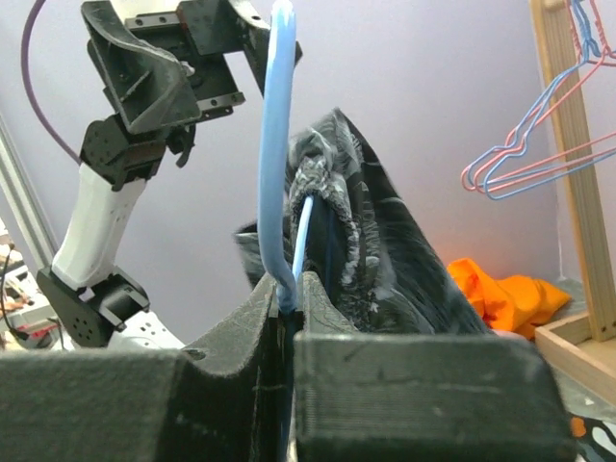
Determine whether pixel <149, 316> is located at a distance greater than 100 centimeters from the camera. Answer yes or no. No
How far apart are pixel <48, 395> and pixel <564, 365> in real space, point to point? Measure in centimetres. 79.0
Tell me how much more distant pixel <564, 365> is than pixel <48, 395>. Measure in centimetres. 63.0
